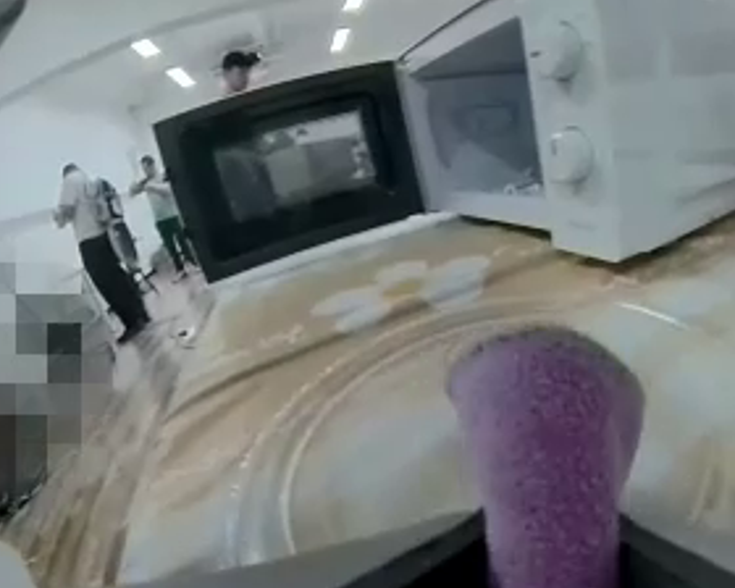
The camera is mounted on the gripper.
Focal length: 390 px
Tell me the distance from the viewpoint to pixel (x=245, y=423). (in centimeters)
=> Approximately 24.5 cm
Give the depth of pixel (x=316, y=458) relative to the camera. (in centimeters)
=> Approximately 19.2 cm
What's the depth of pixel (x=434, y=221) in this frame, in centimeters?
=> Approximately 62.5 cm
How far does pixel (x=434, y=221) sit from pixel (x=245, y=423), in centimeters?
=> Approximately 46.0 cm
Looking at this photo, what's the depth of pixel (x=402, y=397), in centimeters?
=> Approximately 21.2 cm
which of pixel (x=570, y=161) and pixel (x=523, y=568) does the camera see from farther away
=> Pixel (x=570, y=161)
